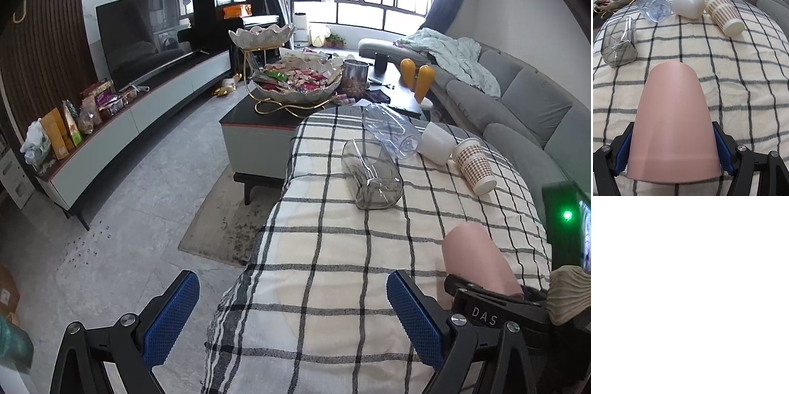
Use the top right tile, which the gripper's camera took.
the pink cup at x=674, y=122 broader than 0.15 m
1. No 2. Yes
1. No
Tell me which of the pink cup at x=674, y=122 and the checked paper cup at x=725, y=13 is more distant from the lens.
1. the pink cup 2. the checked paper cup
2. the checked paper cup
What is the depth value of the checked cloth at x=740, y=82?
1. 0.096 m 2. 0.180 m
2. 0.180 m
